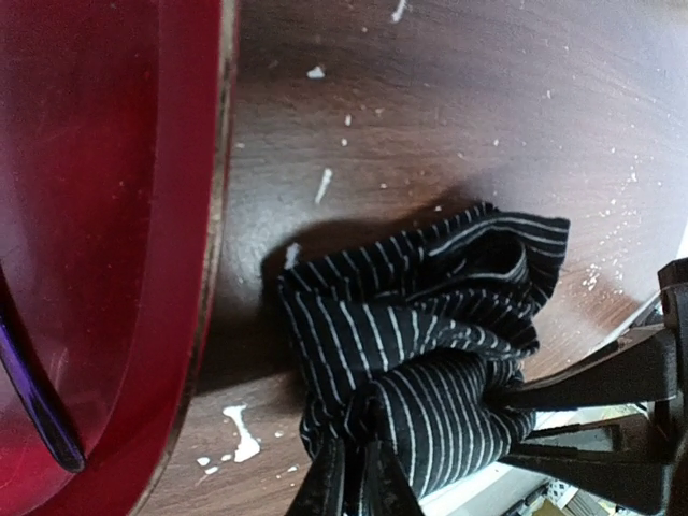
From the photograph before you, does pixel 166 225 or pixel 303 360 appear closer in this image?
pixel 166 225

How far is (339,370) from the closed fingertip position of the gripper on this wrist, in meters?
0.025

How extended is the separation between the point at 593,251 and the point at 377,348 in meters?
0.199

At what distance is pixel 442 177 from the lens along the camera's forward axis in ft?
0.372

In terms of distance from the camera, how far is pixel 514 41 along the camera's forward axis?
10.4 centimetres

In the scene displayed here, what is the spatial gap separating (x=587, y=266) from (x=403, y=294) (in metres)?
0.176

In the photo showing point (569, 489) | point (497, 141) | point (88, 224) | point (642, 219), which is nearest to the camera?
point (88, 224)

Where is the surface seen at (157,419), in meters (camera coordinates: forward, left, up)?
(0.070, 0.046, -0.035)

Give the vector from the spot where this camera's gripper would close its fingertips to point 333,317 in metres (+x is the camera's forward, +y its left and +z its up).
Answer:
(0.000, 0.006, 0.039)

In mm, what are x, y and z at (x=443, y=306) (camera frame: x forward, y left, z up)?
(114, -29, -12)

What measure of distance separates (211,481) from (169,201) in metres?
0.114

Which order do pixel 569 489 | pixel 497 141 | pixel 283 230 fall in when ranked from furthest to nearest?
pixel 569 489 → pixel 497 141 → pixel 283 230

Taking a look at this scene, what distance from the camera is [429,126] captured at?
0.102m

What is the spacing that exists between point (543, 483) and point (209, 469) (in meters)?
0.795

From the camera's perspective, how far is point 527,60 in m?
0.110

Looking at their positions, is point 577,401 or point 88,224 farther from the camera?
point 577,401

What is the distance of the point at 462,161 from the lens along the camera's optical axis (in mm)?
115

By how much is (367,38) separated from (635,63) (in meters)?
0.205

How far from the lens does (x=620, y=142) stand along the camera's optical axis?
0.177 m

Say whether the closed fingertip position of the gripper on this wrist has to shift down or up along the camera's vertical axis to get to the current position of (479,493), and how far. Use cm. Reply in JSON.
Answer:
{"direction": "down", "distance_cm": 19.1}

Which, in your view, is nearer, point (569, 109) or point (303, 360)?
point (303, 360)

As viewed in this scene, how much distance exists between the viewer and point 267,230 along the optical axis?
9.0 cm

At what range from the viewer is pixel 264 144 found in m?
0.080

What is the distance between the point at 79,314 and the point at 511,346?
0.133m

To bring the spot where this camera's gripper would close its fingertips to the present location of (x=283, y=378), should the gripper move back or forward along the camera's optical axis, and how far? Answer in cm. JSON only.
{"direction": "forward", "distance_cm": 2.1}

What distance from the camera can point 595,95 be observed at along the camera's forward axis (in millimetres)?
143

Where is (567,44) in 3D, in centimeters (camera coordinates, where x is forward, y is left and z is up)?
(11.8, -9.3, 9.7)
